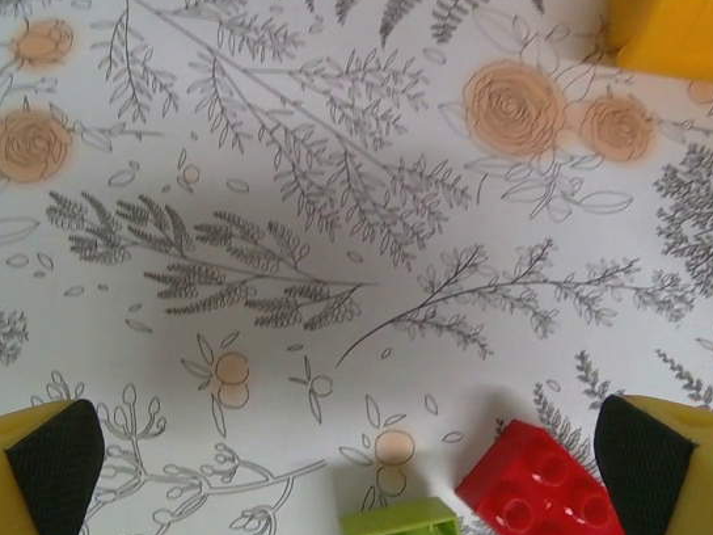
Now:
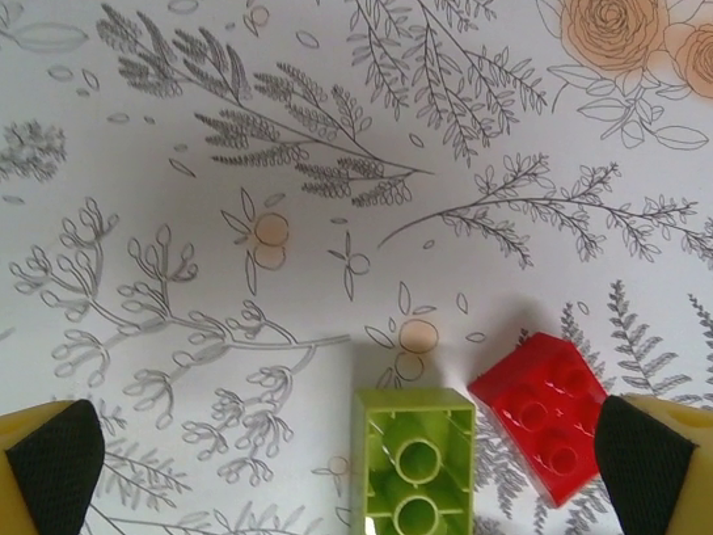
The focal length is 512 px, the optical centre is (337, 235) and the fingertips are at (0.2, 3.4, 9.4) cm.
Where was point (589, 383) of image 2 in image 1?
[569, 469]
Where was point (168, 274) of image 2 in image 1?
[138, 432]
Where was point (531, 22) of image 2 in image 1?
[439, 129]
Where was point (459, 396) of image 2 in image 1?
[443, 506]
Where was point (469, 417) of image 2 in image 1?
[454, 528]
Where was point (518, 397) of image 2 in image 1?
[501, 497]
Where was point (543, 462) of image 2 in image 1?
out of view
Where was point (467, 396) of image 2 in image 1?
[452, 503]
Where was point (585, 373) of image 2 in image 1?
[562, 458]
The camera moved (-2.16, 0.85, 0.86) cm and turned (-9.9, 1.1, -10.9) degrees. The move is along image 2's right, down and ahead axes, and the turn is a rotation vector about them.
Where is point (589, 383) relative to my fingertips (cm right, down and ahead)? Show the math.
Match in image 1: (569, 469)
Lens distortion: small
Without the rotation = (569, 469) rotated by (9.9, -1.1, 10.9) degrees = (506, 403)
Shift in x = 506 - 589 = -83 px
Pixels from centre = 506 - 337 = 169 px
Depth = (focal length × move right - pixels from centre × move ahead) / shift = (512 × (-2.16) - 169 × 0.86) / (-83) = (-1105.92 - 145.34) / (-83) = -1251.26 / (-83) = 15.1 cm
Right of the camera = (x - centre x) × depth / focal length = (589 - 337) × 15.1 / 512 = 7.4 cm
Down from the camera = (y - centre y) × depth / focal length = (383 - 235) × 15.1 / 512 = 4.4 cm
Offset = (right, down, depth) - fingertips = (7.4, 4.4, 15.1) - (0.2, 3.4, 9.4) = (7.2, 1.0, 5.7) cm
Between the fingers? no
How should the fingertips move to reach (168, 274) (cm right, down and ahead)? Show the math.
Match in image 1: (138, 432)
Lens distortion: small
Without the rotation = (138, 432) rotated by (9.9, -1.1, 10.9) degrees = (111, 298)
Shift in x = 111 - 168 = -57 px
Pixels from centre = 111 - 337 = -226 px
Depth = (focal length × move right - pixels from centre × move ahead) / shift = (512 × (-2.16) - (-226) × 0.86) / (-57) = (-1105.92 - (-194.36)) / (-57) = -911.56 / (-57) = 16.0 cm
Right of the camera = (x - centre x) × depth / focal length = (168 - 337) × 16.0 / 512 = -5.3 cm
Down from the camera = (y - centre y) × depth / focal length = (274 - 235) × 16.0 / 512 = 1.2 cm
Offset = (right, down, depth) - fingertips = (-5.3, 1.2, 16.0) - (0.2, 3.4, 9.4) = (-5.5, -2.2, 6.6) cm
Between the fingers? no
